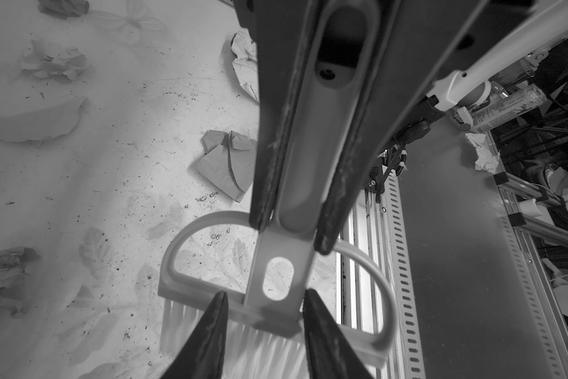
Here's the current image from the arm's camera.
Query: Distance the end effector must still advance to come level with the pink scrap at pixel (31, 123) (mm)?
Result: Around 197 millimetres
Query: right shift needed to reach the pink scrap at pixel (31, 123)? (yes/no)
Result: No
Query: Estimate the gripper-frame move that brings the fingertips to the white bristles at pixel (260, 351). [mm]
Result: Left by 2 millimetres, down by 15 millimetres, back by 9 millimetres
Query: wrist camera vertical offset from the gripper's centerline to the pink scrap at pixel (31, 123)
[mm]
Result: Up by 33 millimetres
